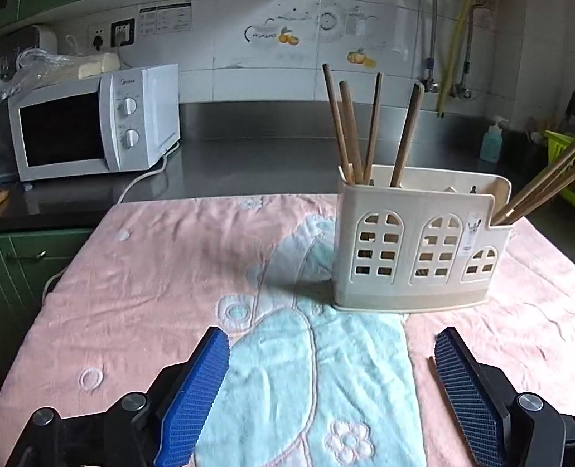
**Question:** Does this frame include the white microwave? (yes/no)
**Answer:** yes

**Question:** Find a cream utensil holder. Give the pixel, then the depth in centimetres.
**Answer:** (x=419, y=251), 31.8 centimetres

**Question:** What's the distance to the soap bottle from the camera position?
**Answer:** approximately 97.2 centimetres

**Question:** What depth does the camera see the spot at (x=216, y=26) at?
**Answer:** approximately 92.6 centimetres

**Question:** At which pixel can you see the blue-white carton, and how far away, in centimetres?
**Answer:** no blue-white carton visible

